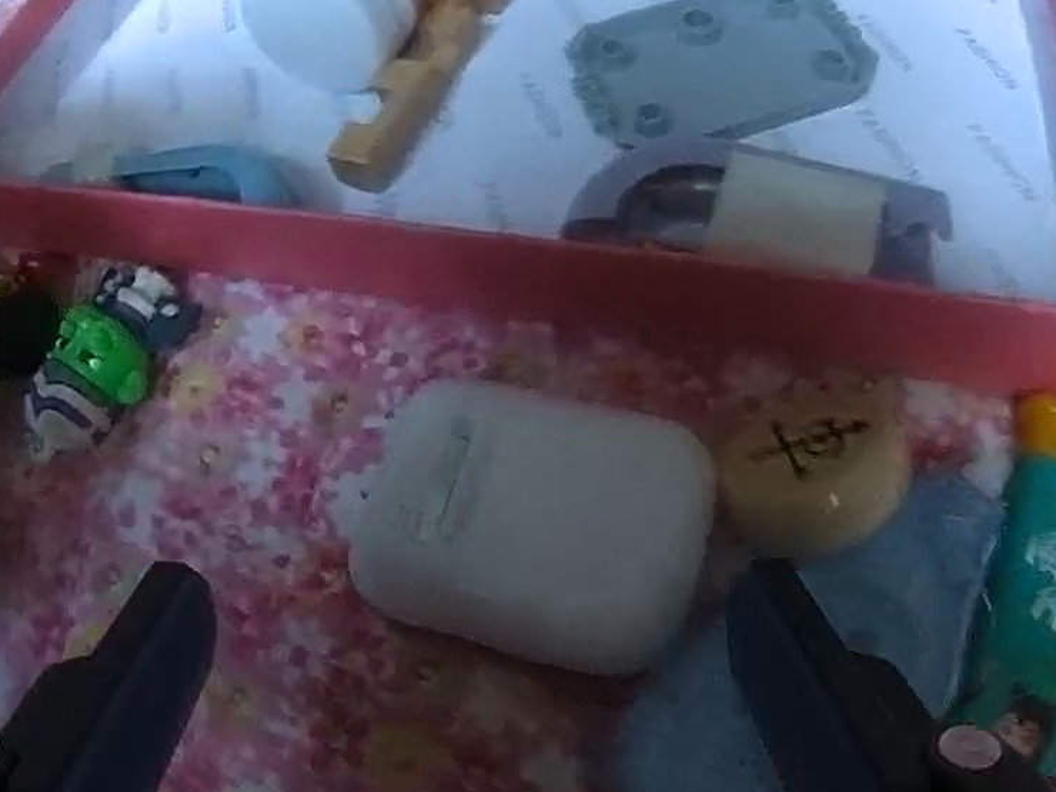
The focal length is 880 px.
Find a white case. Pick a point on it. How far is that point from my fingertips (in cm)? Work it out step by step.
Where the fingertips would meet: at (483, 584), depth ≈ 12.9 cm
White case: at (532, 527), depth ≈ 13.0 cm
Forward = object depth − fingertip depth = 13.0 − 12.9 = 0.1 cm
Right of the fingertips ≈ 0.7 cm
Down from the fingertips ≈ -0.9 cm
Straight-line distance = √(forward² + right² + down²) = √(0.1² + 0.7² + (-0.9)²) = 1.1 cm
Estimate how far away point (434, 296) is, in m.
0.168
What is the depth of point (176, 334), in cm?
18.2
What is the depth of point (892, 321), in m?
0.130
